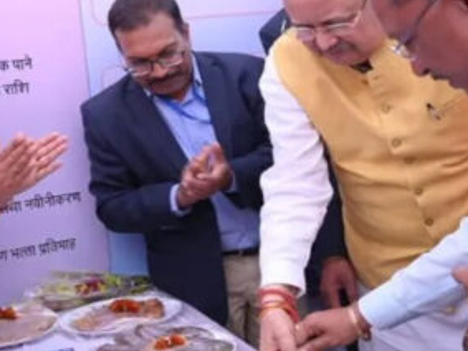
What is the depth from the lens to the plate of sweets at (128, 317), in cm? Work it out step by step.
Opposite edges: (62, 328), (181, 302)
Real span across the view ≈ 37.5 cm
Span in pixels = √((181 - 62)² + (328 - 302)²) = 122 px
Focal length ≈ 830 px
Distance from the camera = focal length · real span / span in pixels = 830 · 37.5 / 122 = 255.1 cm
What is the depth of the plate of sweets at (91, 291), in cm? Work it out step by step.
Opposite edges: (31, 297), (147, 276)
Real span across the view ≈ 40.1 cm
Span in pixels = √((147 - 31)² + (297 - 276)²) = 118 px
Distance from the camera = focal length · real span / span in pixels = 830 · 40.1 / 118 = 282.1 cm
